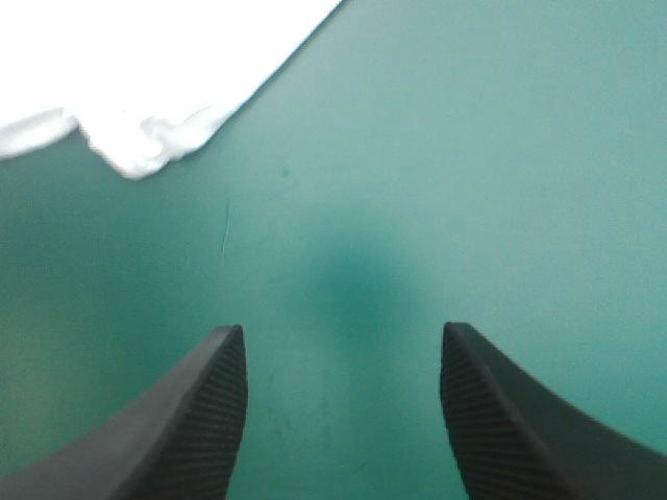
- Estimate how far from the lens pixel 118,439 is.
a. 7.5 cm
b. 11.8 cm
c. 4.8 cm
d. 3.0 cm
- a.
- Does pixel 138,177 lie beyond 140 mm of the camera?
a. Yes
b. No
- a.
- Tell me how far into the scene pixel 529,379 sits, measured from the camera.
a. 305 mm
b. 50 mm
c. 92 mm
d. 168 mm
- c.
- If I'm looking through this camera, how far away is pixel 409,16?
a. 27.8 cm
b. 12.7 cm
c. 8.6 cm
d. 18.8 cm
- a.
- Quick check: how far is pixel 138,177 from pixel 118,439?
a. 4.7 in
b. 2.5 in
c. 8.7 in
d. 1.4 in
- c.
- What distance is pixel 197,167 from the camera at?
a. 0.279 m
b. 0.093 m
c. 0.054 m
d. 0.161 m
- a.
